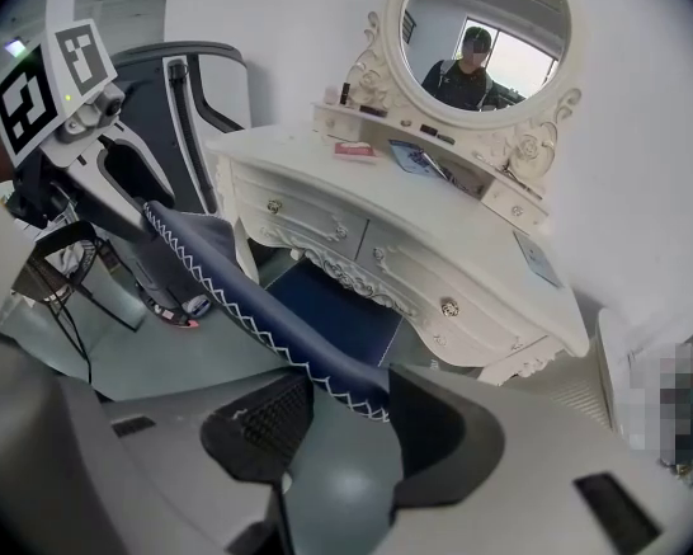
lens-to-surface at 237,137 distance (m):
0.399
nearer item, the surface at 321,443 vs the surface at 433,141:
surface at 433,141
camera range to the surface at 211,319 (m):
0.827
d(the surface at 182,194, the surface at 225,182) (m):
0.225
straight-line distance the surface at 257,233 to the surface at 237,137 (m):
0.265
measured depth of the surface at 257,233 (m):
0.491
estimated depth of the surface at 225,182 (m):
0.460
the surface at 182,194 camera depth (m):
0.510
